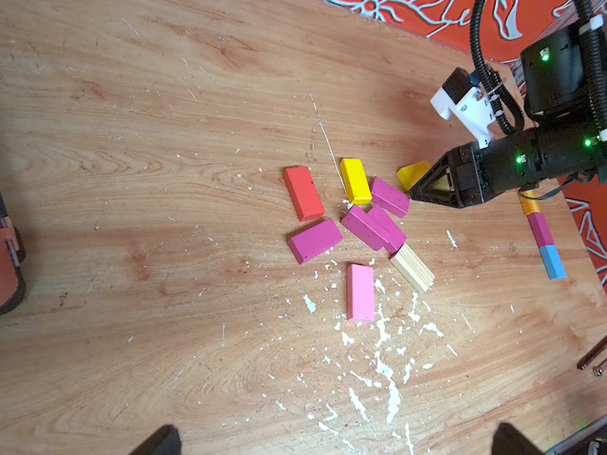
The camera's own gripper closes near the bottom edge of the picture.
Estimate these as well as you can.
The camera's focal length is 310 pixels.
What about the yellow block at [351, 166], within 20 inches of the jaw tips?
yep

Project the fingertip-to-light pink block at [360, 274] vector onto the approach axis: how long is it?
~10.0 inches

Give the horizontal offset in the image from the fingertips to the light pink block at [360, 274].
right by 1.1 inches

